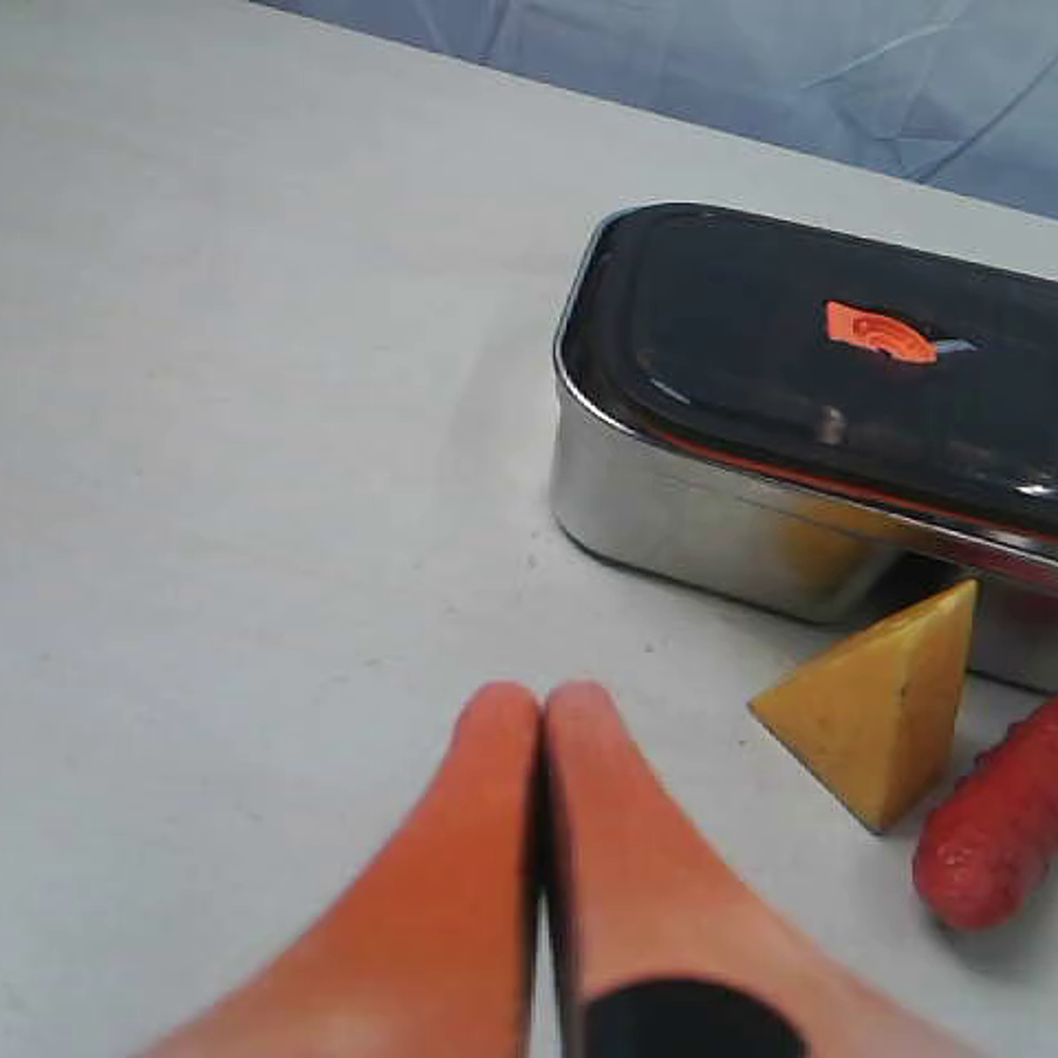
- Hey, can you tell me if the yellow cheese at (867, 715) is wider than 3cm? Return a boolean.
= True
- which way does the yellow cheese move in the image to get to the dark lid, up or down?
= up
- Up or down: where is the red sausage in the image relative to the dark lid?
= down
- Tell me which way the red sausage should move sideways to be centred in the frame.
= left
